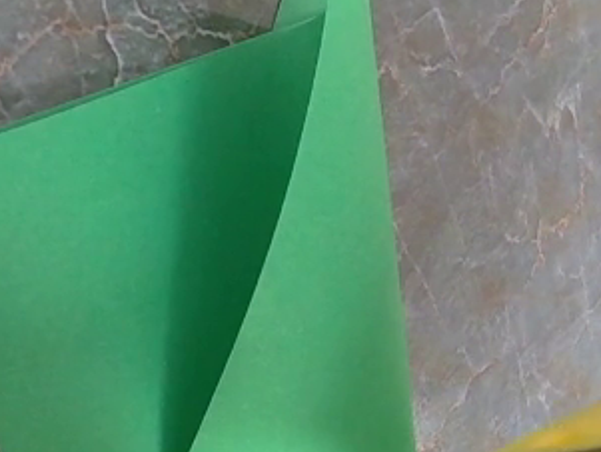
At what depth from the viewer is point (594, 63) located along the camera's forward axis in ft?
0.741

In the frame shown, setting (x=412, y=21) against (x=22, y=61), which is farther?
(x=412, y=21)

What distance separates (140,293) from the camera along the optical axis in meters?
0.086

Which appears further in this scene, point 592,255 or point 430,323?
point 592,255

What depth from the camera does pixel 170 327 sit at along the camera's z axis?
0.293 ft

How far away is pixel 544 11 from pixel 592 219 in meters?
0.061

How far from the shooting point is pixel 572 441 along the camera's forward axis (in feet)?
0.295

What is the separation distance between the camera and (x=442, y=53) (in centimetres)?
15.5

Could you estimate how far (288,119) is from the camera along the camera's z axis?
10.7 centimetres

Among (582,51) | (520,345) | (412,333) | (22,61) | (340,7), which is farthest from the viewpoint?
(582,51)

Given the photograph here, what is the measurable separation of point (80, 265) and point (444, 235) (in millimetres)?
89

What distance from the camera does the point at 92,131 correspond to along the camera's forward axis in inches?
3.26

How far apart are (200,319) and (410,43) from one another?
0.241 ft

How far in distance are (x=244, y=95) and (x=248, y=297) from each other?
0.025 metres

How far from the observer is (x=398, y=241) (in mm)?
141

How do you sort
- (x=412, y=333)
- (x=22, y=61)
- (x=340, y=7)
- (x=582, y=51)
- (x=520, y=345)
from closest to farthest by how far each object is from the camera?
(x=22, y=61), (x=340, y=7), (x=412, y=333), (x=520, y=345), (x=582, y=51)

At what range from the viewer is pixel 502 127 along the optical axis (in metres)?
0.177

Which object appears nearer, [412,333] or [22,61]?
[22,61]

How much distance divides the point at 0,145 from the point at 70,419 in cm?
2.9

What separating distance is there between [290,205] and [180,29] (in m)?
0.025

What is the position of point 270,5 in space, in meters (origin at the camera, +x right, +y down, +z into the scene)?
(-0.005, -0.030, 0.113)

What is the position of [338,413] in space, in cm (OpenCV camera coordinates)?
(0.5, 2.5, 10.4)

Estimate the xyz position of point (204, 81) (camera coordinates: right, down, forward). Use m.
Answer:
(-0.012, -0.017, 0.096)
